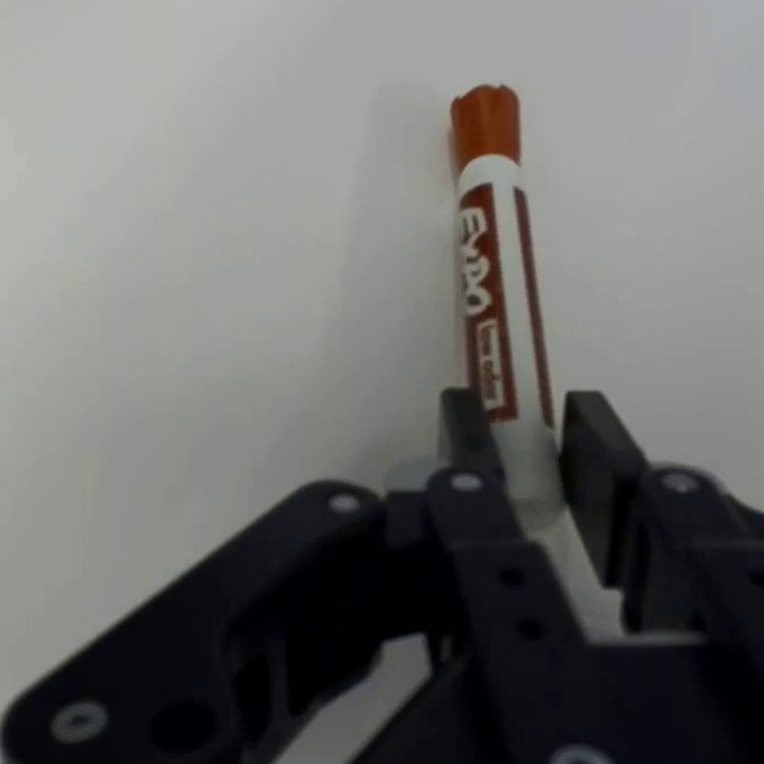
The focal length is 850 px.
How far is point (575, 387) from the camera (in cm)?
21.1
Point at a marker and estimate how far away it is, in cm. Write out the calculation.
Pixel: (501, 288)
Endpoints: (463, 310), (538, 301)
Span in pixels = sqrt((538 - 463)^2 + (310 - 301)^2) = 76 px
True span ≈ 1.7 cm
Distance = focal length * true span / span in pixels = 850 * 1.7 / 76 = 19.0 cm
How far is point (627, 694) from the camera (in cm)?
8.7
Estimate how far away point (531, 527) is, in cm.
17.0
